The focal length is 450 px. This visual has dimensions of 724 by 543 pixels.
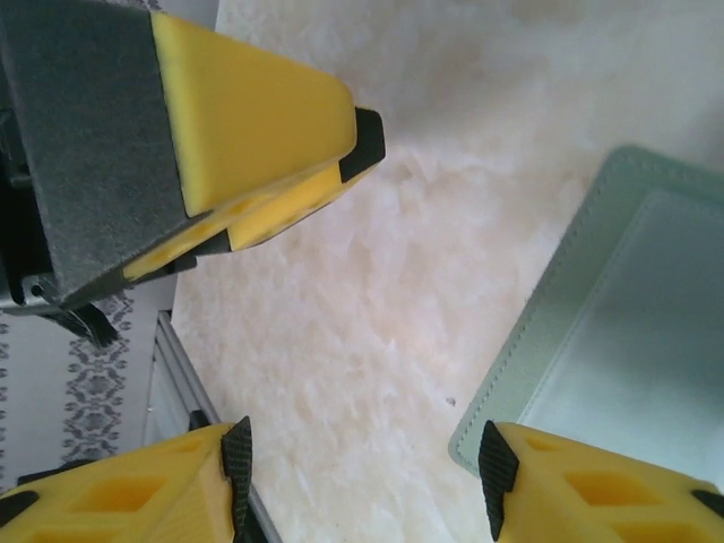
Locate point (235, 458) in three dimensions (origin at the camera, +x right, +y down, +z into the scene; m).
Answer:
(-0.026, 0.037, 0.089)

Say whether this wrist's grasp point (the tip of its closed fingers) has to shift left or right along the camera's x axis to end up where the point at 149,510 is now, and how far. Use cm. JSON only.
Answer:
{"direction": "left", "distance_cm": 2.9}

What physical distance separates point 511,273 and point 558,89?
0.067 meters

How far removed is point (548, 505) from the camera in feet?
0.207

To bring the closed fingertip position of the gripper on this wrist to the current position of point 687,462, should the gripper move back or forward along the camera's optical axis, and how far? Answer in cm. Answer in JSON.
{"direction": "forward", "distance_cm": 2.1}

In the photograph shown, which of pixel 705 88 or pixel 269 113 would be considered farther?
pixel 705 88

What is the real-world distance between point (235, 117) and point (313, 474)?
249 mm

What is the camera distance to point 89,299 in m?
0.100

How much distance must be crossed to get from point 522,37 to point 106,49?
150 mm

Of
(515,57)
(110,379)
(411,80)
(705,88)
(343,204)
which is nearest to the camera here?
(705,88)

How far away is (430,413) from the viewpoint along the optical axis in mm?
200

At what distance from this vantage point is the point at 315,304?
0.285 m

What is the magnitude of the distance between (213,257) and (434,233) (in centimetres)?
30.5

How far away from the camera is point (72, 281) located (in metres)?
0.086

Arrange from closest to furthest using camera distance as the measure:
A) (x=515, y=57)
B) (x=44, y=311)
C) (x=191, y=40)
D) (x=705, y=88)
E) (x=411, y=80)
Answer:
(x=191, y=40)
(x=44, y=311)
(x=705, y=88)
(x=515, y=57)
(x=411, y=80)

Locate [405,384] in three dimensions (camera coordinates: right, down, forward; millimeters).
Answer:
(21, 52, 214)

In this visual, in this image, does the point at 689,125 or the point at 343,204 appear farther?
the point at 343,204

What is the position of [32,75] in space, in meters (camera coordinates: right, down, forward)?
(-0.060, -0.036, 0.080)

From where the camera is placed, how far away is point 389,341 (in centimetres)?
22.5

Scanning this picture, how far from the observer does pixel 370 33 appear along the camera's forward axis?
24.8 centimetres

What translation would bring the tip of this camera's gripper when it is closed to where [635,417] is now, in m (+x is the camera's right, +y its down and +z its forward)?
(0.077, 0.005, 0.031)

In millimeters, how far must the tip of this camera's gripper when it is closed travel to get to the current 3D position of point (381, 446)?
143

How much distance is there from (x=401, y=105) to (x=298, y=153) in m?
0.152

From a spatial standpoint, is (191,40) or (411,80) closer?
(191,40)

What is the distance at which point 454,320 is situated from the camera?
19.1cm

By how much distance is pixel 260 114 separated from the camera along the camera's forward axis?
0.084 meters

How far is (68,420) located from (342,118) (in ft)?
2.249
